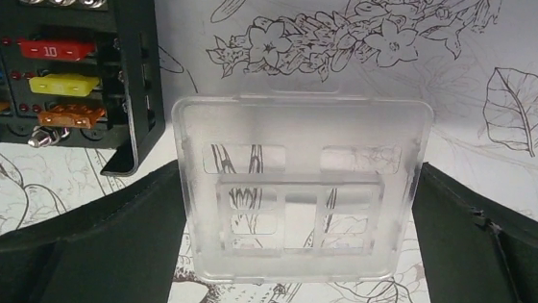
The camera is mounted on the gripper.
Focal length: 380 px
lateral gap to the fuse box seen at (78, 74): Left by 7.5 centimeters
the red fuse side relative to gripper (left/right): Left
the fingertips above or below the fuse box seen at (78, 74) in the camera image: Below
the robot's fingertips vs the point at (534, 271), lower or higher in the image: Higher
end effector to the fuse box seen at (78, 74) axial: 1.7 centimeters
